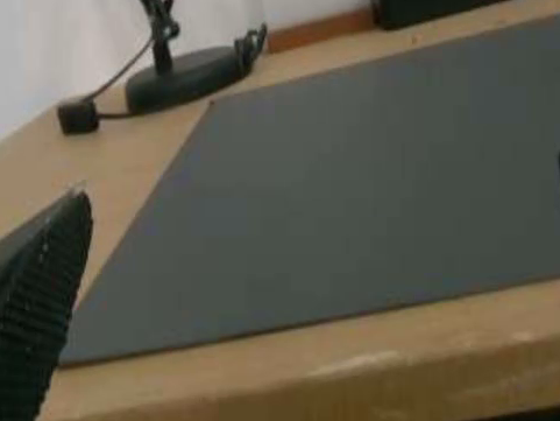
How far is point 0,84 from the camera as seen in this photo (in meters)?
0.890

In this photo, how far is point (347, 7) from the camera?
812 millimetres

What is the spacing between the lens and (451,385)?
0.221 metres

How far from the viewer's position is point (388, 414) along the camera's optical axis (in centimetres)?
23.5

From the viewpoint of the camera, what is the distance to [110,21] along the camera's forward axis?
84.6 centimetres

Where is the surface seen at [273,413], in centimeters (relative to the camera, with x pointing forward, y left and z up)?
(23.4, 0.3, -6.0)

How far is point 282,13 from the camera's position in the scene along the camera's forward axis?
823mm

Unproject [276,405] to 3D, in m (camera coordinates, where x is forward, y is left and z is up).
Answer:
(0.230, 0.001, -0.057)

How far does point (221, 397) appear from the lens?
0.744 ft

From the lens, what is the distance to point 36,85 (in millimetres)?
883

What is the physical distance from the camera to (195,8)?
0.843 metres
